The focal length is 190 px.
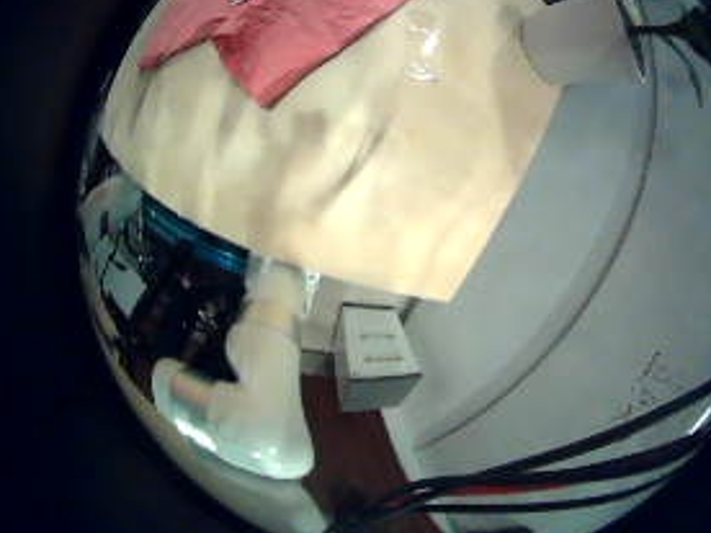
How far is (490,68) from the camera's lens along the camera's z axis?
0.145 metres

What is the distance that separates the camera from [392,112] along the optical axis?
20.5 centimetres

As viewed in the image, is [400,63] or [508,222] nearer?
[400,63]

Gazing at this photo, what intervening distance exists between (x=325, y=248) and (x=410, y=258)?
146 millimetres

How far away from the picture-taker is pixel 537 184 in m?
0.499

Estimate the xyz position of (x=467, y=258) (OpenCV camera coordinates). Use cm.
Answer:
(22.4, -0.7, 35.1)

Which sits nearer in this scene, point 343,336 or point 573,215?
point 573,215

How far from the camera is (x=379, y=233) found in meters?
0.306

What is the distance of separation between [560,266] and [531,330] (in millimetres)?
270

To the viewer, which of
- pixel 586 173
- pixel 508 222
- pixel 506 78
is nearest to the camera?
pixel 506 78

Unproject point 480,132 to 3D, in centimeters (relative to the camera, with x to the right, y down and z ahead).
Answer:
(19.0, -21.2, 21.2)

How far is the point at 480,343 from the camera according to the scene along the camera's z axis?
2.435ft

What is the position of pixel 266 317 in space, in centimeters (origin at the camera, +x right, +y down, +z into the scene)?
(-11.0, 6.5, 24.3)

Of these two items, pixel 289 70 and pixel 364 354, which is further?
pixel 364 354

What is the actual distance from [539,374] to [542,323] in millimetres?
206

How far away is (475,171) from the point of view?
250 mm

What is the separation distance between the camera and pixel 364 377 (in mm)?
963

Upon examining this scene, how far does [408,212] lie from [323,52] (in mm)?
262

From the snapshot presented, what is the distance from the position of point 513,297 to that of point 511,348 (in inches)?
8.53

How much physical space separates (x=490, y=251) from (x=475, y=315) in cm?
31.3

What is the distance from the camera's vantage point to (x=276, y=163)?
242mm

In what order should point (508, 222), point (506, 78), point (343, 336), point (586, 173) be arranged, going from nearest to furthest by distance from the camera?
point (506, 78), point (586, 173), point (508, 222), point (343, 336)

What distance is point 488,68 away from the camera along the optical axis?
0.480 feet
